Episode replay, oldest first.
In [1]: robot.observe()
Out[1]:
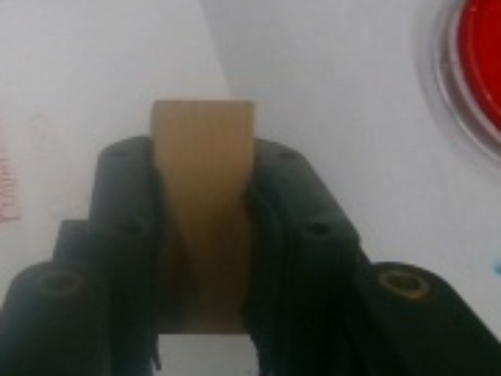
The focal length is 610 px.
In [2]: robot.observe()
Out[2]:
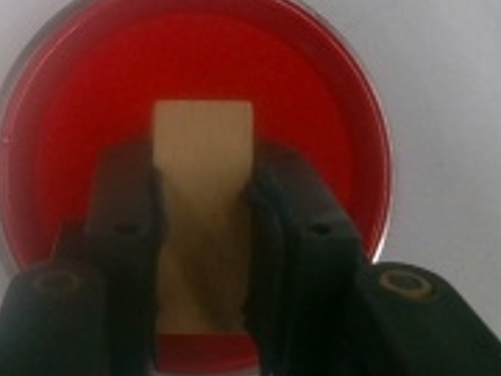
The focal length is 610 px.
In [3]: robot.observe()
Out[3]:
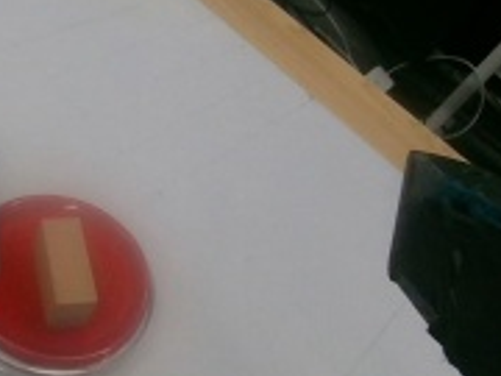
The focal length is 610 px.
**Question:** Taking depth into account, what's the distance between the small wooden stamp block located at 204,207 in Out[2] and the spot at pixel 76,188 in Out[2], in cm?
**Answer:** 3.3

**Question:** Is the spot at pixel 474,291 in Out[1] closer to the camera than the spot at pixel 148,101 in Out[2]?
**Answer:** No.

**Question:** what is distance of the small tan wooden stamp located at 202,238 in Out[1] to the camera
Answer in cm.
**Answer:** 9.8

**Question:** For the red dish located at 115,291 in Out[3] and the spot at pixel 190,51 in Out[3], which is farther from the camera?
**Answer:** spot at pixel 190,51 in Out[3]

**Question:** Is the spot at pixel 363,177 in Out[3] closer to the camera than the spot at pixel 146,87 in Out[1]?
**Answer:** No.

